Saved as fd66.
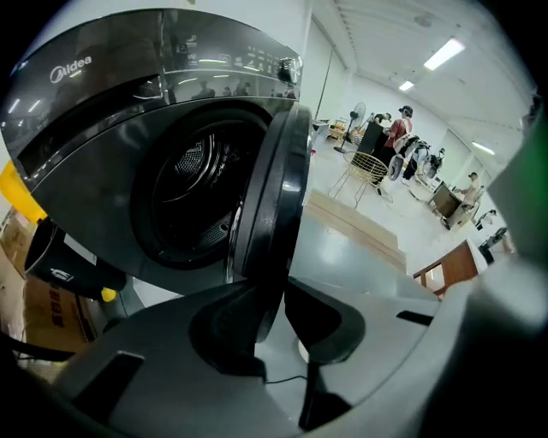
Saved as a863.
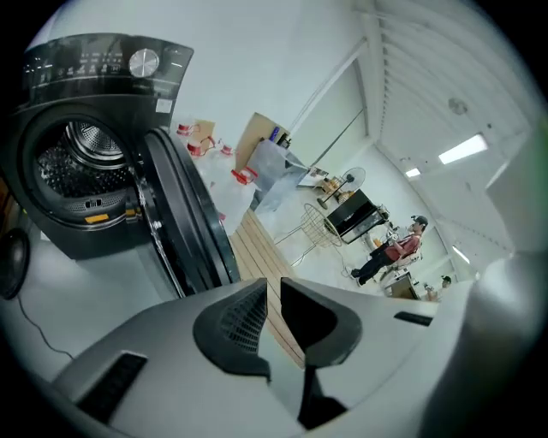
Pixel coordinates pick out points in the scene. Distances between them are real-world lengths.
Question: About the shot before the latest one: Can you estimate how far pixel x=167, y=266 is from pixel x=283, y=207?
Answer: 33.7cm

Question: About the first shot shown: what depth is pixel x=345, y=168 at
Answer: 242.7cm

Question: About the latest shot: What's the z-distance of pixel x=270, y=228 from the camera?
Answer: 166.4cm

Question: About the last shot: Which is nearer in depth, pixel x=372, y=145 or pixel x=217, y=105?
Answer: pixel x=217, y=105

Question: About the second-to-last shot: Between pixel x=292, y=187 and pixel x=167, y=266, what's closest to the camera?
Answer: pixel x=292, y=187

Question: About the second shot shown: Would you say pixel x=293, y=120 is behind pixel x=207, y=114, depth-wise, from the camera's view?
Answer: yes

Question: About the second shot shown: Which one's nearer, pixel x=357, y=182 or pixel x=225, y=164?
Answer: pixel x=225, y=164

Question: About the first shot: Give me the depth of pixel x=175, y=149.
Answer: 14.2cm

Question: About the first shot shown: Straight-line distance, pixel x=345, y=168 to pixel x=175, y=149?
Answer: 296.6cm

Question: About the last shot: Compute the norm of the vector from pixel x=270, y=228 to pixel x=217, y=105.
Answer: 141.3cm

